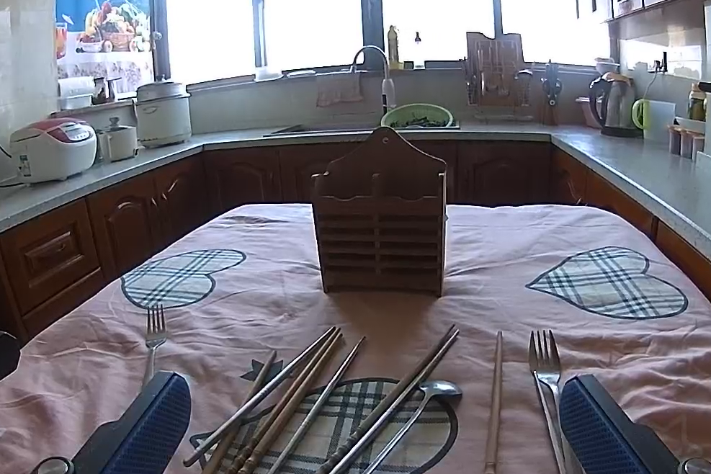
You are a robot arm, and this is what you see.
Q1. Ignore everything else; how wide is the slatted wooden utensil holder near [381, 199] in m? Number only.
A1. 0.147

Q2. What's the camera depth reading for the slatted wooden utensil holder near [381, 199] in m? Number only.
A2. 0.483

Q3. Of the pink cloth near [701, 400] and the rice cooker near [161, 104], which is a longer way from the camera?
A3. rice cooker

